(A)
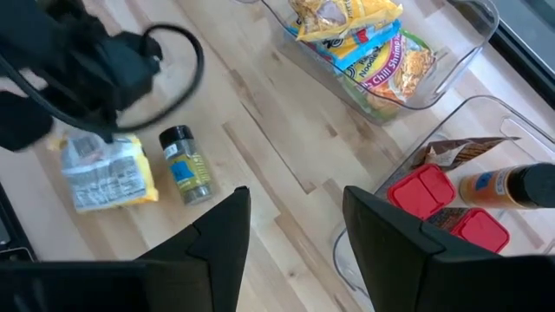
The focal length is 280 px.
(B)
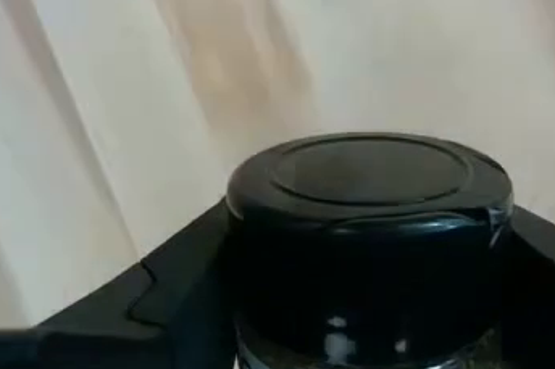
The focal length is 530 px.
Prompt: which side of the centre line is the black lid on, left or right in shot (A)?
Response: Left

